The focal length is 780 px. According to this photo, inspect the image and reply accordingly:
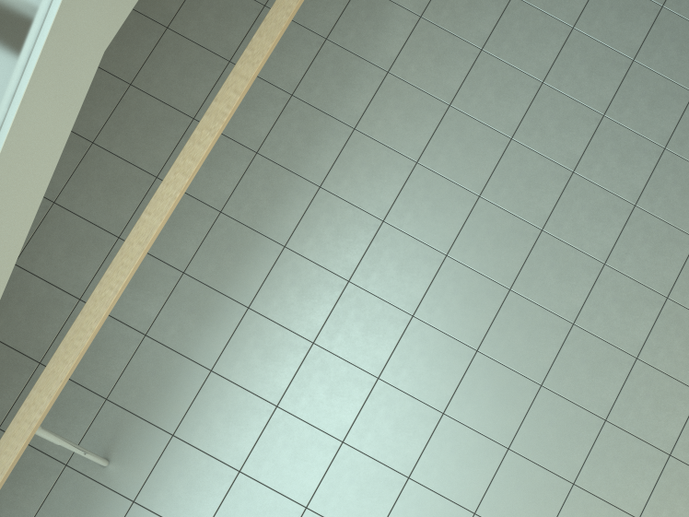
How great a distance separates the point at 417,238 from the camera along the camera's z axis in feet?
12.0

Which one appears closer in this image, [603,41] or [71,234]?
[71,234]

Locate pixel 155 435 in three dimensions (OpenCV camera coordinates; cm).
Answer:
(-81, 74, 330)

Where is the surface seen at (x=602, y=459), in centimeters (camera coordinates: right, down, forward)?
(113, 85, 327)

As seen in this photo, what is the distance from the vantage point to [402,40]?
403 cm

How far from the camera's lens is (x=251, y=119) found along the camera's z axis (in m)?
3.86

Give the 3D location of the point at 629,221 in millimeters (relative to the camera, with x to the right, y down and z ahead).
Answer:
(1306, -164, 3703)

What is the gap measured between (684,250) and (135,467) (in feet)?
8.65

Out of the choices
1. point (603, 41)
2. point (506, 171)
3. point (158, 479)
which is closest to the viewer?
point (158, 479)

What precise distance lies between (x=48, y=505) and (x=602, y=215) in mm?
2754

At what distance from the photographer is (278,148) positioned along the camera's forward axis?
12.5 ft

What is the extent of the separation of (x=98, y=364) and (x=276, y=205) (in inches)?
41.4

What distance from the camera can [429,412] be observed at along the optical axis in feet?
11.0

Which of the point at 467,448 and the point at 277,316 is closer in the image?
the point at 467,448

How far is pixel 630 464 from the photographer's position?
129 inches

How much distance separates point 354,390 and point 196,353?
0.70 m

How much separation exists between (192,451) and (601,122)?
240 centimetres

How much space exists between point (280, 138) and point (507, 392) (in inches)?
60.4

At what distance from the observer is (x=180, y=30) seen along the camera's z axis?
13.2 feet

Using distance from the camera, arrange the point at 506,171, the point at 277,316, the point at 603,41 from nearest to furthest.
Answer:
the point at 277,316, the point at 506,171, the point at 603,41

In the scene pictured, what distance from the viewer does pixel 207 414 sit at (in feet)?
10.9

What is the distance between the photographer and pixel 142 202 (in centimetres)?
370
